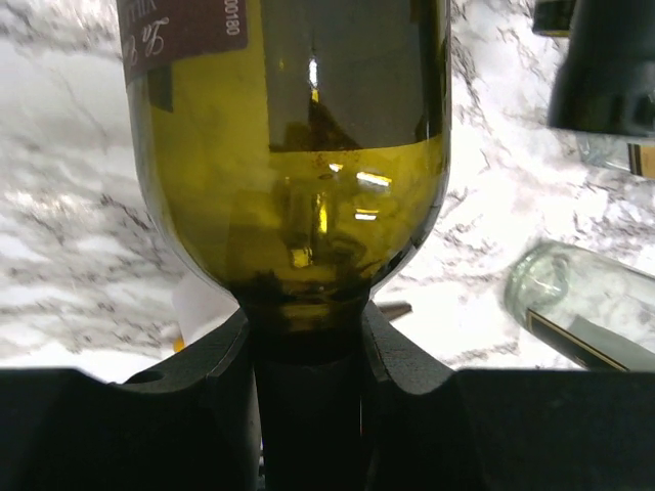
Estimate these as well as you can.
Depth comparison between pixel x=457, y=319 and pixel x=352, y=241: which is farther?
pixel x=457, y=319

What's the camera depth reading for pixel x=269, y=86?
6.4 cm

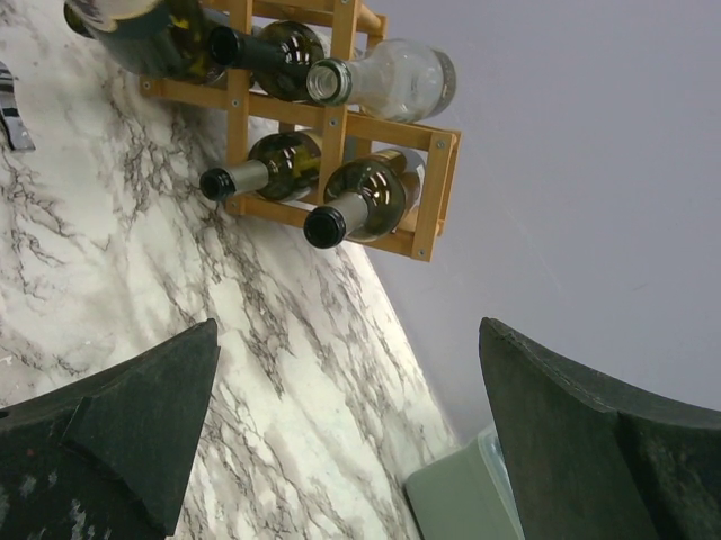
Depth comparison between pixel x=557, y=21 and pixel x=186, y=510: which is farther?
pixel x=557, y=21

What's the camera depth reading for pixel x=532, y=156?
64.2 cm

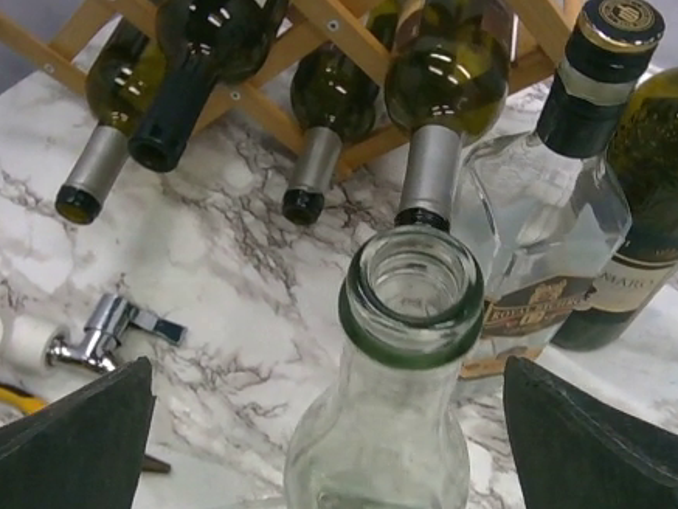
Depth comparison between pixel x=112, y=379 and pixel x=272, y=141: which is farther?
pixel x=272, y=141

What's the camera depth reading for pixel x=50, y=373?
42.6 cm

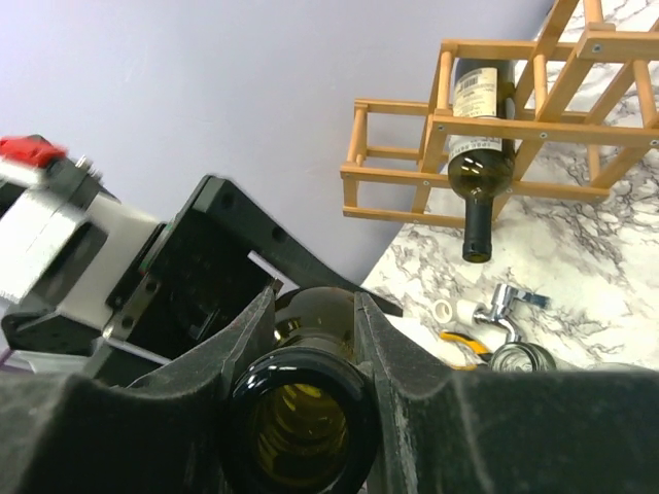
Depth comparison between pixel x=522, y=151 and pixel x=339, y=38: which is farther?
pixel x=339, y=38

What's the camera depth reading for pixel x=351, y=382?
8.3 cm

